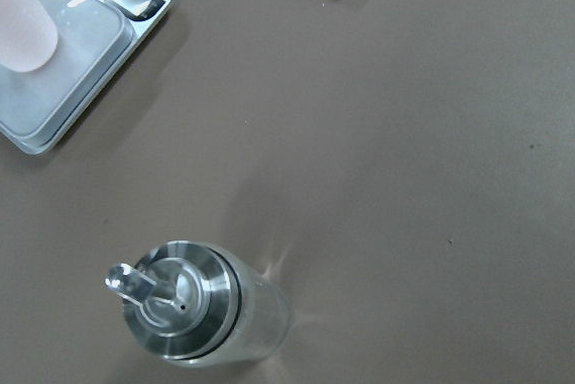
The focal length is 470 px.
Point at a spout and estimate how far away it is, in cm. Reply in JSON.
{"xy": [126, 281], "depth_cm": 16.6}
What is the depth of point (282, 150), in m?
0.390
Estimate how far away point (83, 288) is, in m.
0.394
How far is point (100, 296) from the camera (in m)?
0.389
